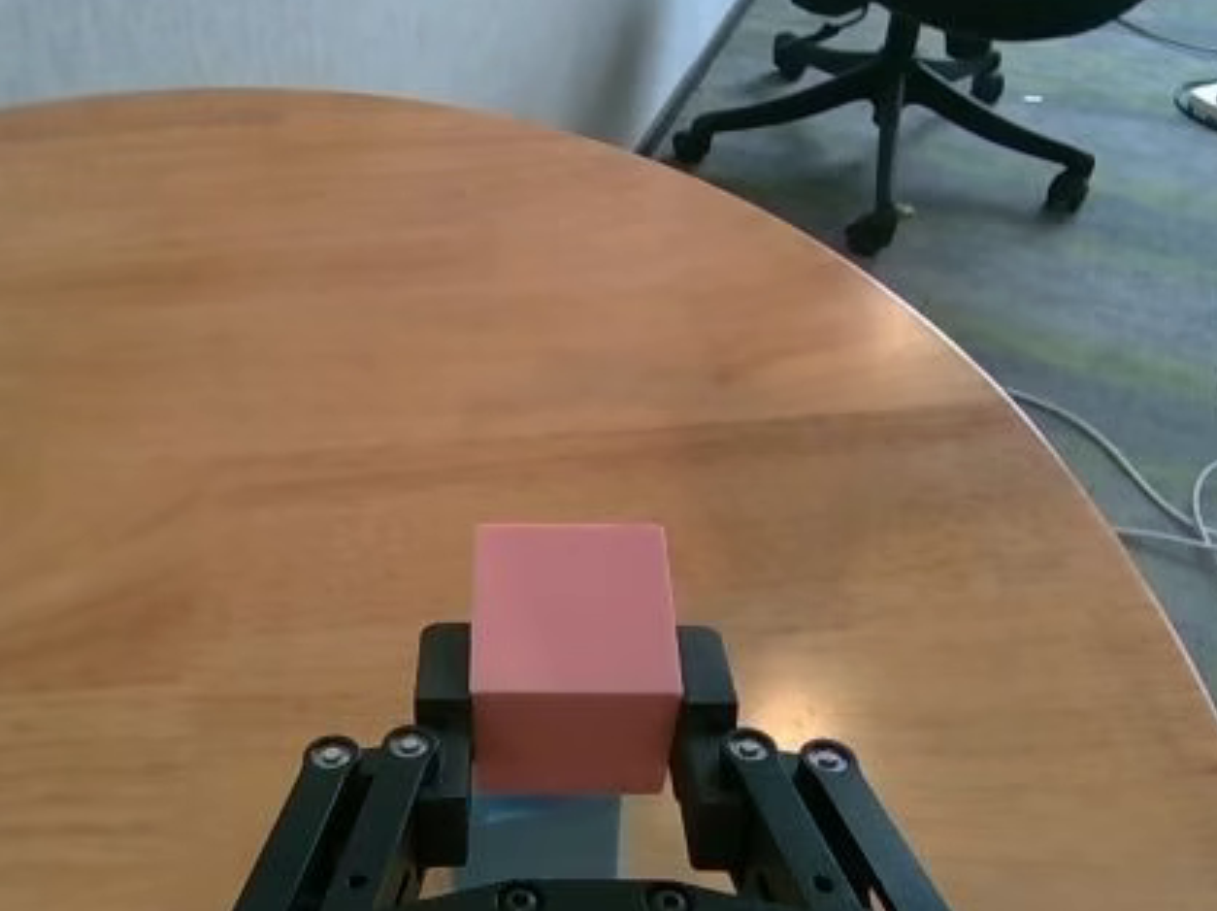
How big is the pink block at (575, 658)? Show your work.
Real size ≈ 3.9 cm
Endpoints: (575, 525), (575, 793)
Apparent size = 793 - 525 = 268 px
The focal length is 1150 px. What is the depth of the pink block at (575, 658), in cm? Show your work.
Depth = focal length × real size / apparent size = 1150 × 3.9 / 268 = 16.7 cm
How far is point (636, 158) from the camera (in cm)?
44.8
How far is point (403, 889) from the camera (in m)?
0.131
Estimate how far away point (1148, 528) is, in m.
1.263
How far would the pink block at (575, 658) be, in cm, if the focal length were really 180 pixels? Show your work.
Depth = focal length × real size / apparent size = 180 × 3.9 / 268 = 2.6 cm
